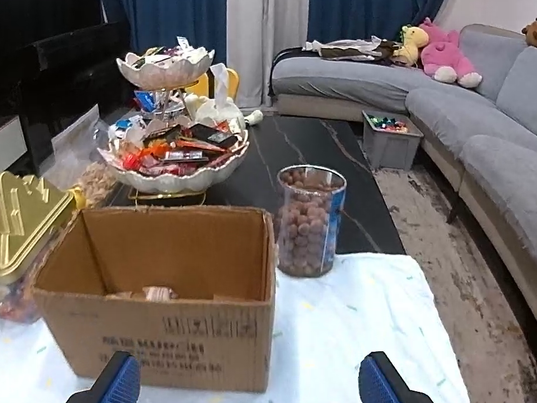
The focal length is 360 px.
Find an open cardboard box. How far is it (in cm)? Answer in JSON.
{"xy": [173, 322], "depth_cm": 30.7}
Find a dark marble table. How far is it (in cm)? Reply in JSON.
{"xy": [303, 146], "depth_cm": 92.8}
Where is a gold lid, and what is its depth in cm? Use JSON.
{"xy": [17, 222], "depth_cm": 43.0}
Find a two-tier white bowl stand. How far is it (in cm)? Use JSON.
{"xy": [179, 163], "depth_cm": 60.8}
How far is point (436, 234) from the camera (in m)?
1.303
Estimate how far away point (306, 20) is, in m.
2.238
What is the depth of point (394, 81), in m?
1.716
